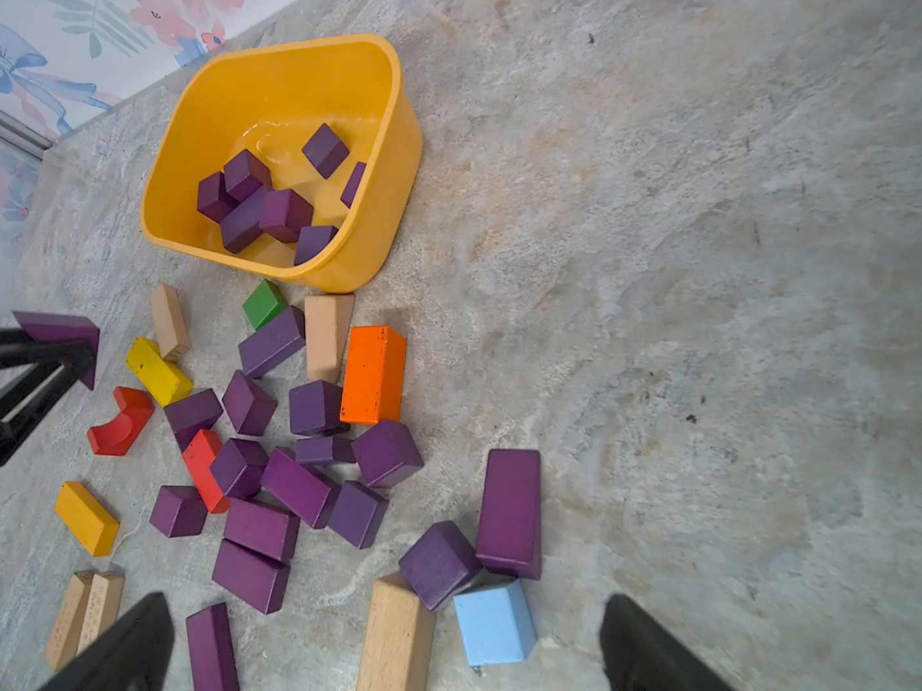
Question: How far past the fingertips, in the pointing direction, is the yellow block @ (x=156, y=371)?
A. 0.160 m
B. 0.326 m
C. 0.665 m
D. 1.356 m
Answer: B.

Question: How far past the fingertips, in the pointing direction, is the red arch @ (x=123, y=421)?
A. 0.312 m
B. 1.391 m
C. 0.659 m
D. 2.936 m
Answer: A.

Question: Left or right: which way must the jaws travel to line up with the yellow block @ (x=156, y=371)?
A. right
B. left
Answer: B.

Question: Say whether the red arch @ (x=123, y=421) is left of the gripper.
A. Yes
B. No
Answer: A.

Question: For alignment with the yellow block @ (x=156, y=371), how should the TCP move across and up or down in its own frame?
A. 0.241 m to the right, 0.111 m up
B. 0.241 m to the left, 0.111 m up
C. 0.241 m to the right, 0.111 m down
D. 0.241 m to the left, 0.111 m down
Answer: D.

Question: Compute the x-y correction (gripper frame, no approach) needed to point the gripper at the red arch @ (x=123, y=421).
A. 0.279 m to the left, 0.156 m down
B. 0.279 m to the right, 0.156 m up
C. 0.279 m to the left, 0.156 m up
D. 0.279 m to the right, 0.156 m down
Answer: A.

